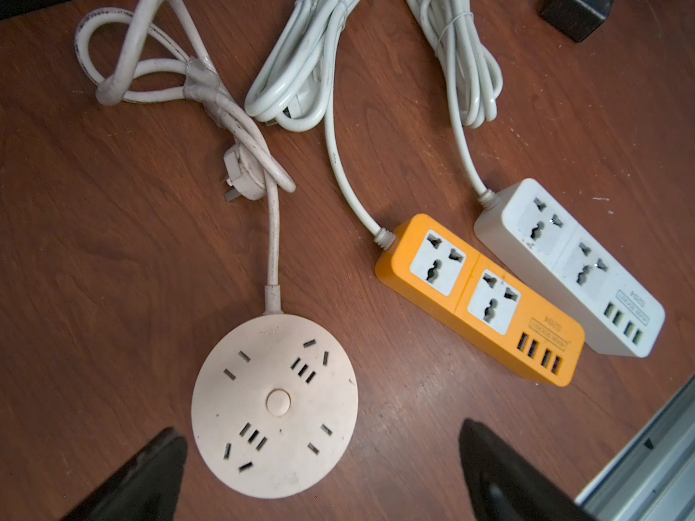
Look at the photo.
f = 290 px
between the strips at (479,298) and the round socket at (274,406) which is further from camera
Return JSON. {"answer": "strips"}
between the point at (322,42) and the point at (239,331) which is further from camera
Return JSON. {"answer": "point at (322,42)"}
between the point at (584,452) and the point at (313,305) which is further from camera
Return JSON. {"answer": "point at (584,452)"}
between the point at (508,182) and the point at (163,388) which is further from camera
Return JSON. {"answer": "point at (508,182)"}
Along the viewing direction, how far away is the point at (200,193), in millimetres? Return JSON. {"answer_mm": 205}
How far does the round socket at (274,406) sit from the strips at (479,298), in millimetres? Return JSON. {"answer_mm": 154}
